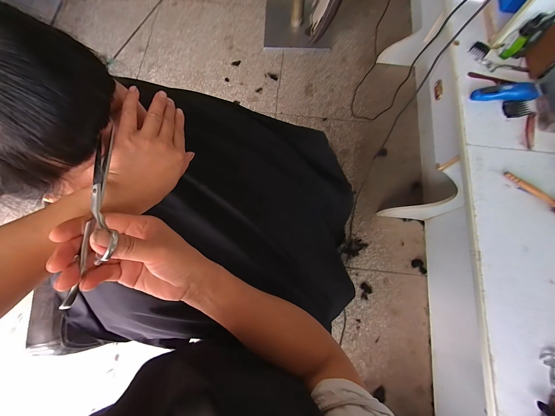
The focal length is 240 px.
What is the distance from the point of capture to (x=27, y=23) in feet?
0.686

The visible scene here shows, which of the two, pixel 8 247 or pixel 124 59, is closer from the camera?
pixel 8 247

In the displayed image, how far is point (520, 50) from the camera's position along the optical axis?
27.35 inches

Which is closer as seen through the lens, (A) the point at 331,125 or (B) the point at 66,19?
(A) the point at 331,125

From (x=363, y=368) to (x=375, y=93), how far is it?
5.159 feet

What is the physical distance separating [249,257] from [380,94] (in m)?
1.541

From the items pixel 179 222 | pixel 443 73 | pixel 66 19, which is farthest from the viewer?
pixel 66 19

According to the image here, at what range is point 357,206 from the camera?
1334 millimetres

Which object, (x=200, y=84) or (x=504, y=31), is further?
(x=200, y=84)

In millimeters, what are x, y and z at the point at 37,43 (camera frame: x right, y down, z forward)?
(-209, -143, 210)

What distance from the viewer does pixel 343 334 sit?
1200mm

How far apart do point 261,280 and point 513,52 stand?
0.949 m

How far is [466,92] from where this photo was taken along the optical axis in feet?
2.231

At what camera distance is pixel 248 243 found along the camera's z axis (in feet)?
1.532

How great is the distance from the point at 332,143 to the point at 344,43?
2.627ft

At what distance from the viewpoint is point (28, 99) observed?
0.192 meters

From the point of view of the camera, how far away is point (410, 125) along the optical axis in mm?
1406

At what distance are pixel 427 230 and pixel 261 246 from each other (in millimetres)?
1166

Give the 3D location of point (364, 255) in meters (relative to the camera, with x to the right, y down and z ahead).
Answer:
(0.470, 0.258, 1.299)

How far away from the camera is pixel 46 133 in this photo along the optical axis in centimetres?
20.5

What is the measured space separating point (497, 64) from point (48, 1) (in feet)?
8.879

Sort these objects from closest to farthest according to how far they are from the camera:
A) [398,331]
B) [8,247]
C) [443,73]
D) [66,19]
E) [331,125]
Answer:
[8,247] < [443,73] < [398,331] < [331,125] < [66,19]

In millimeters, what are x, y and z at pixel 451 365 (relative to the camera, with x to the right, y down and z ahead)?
(663, 599, 919)
